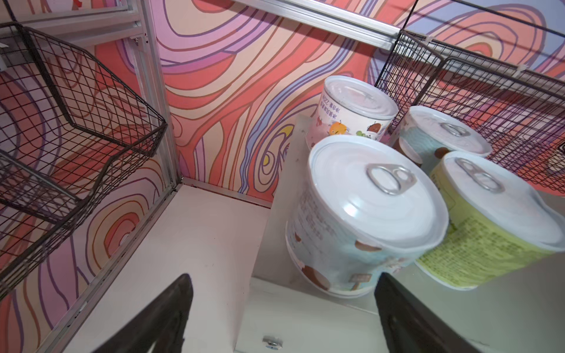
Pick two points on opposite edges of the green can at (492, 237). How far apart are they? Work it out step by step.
Physical span ≈ 7.9 cm
Opposite edges: (486, 281), (504, 168)
Apparent span = sqrt((504 - 486)^2 + (281 - 168)^2) = 114 px
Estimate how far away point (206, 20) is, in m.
0.363
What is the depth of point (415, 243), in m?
0.087
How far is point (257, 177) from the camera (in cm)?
58.2
